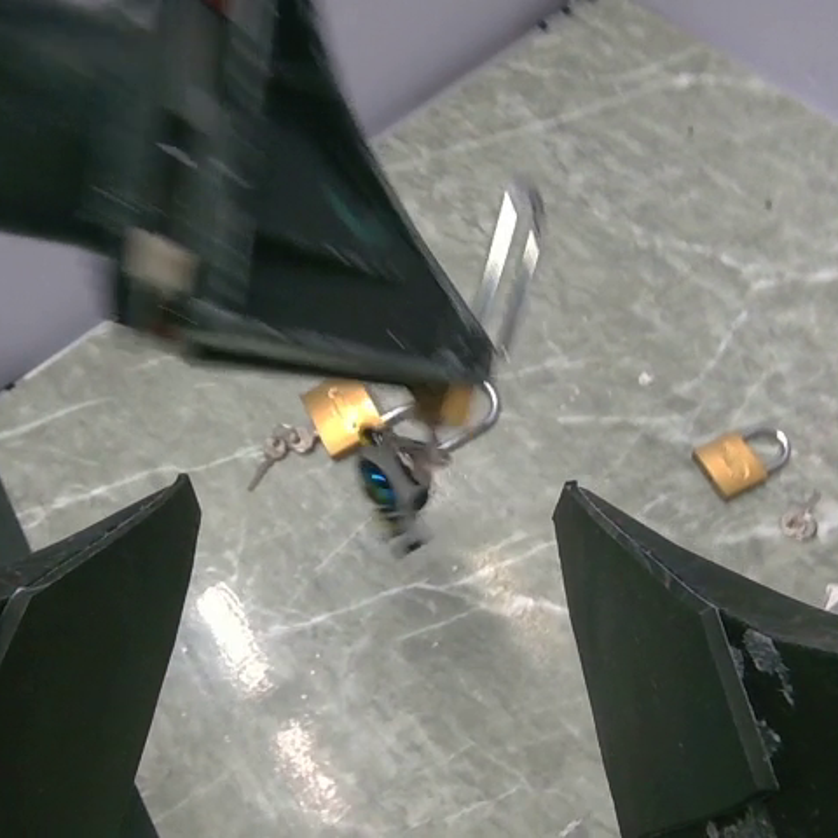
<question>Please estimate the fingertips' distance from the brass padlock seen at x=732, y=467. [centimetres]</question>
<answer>36.2</answer>
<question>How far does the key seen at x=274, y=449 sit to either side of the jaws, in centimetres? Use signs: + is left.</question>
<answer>8.8</answer>
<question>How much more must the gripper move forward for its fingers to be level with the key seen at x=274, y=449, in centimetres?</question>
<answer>22.4</answer>
